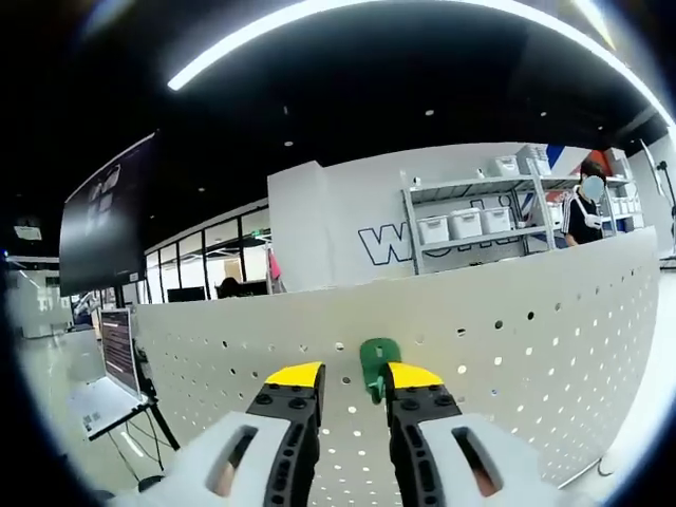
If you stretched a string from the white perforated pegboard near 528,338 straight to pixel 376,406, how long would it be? 0.4 feet
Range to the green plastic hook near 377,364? 0.4 feet
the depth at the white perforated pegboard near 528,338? 0.4 feet
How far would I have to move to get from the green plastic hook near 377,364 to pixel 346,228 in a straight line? 8.4 feet
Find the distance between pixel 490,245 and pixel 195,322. 9.0 feet
